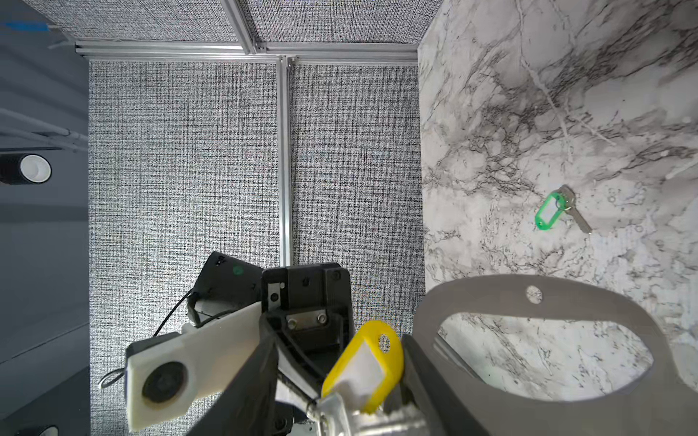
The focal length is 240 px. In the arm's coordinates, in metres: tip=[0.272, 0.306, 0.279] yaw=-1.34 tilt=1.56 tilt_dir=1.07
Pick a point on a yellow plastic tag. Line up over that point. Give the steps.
Yellow plastic tag: pixel (364, 364)
Going straight down, the gripper lands at: (379, 348)
Gap right in the image ≈ 0.003 m
Gap up in the image ≈ -0.005 m
Image right, in the arm's axes = (cos(yaw), sin(yaw)) = (cos(-1.34), sin(-1.34)) = (0.229, -0.973)
Image up, in the arm's axes = (-sin(yaw), cos(yaw)) = (0.973, 0.229)
Move = gap right * image right + gap up * image up = 0.003 * (0.229, -0.973) + (-0.005) * (0.973, 0.229) = (-0.004, -0.004) m
New position = tip + move = (0.272, 0.306) + (-0.004, -0.004) = (0.268, 0.302) m
Distance to move = sqrt((-0.004)^2 + (-0.004)^2) = 0.006 m
Lined up before moving (within 0.02 m)? 0.006 < 0.02, so yes
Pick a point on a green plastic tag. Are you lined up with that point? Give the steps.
Green plastic tag: pixel (549, 211)
Going straight down, the gripper lands at: (379, 348)
Gap right in the image ≈ -0.170 m, after correcting for the viewing angle (in raw pixels, the point is right of the landing spot)
Gap up in the image ≈ 0.095 m
Image right, in the arm's axes = (cos(yaw), sin(yaw)) = (cos(-1.34), sin(-1.34)) = (0.229, -0.973)
Image up, in the arm's axes = (-sin(yaw), cos(yaw)) = (0.973, 0.229)
Move = gap right * image right + gap up * image up = -0.170 * (0.229, -0.973) + 0.095 * (0.973, 0.229) = (0.054, 0.187) m
New position = tip + move = (0.272, 0.306) + (0.054, 0.187) = (0.326, 0.493) m
Distance to move = sqrt(0.054^2 + 0.187^2) = 0.195 m
Lined up (within 0.02 m)? 0.195 >= 0.02, so no
